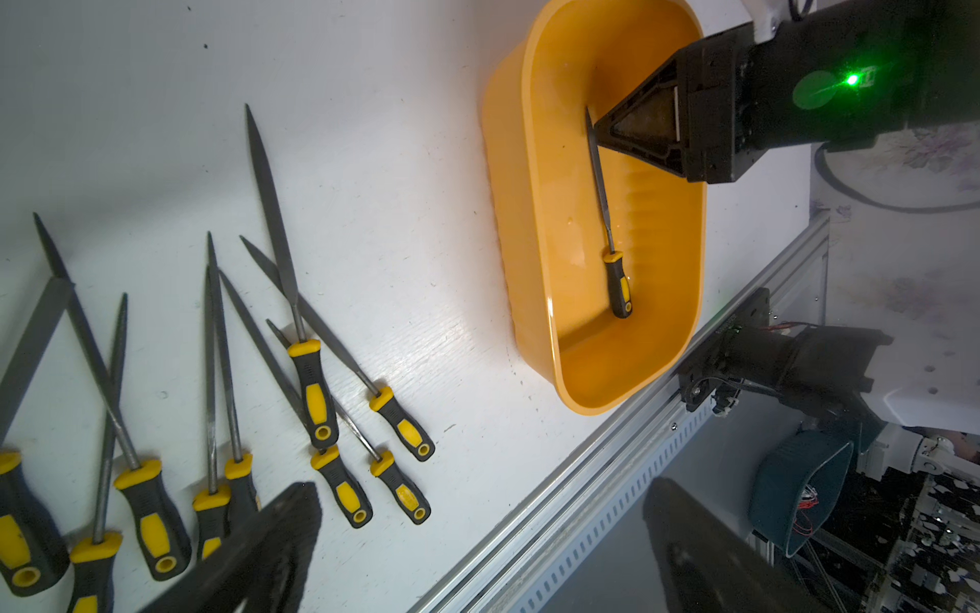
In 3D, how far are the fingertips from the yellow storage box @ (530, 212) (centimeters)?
About 14.2 centimeters.
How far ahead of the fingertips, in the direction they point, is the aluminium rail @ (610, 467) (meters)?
About 0.204 meters.
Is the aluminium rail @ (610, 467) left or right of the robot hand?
Right.
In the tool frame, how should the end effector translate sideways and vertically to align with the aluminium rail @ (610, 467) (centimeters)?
14.2 centimeters to the right, then 24.3 centimeters down.
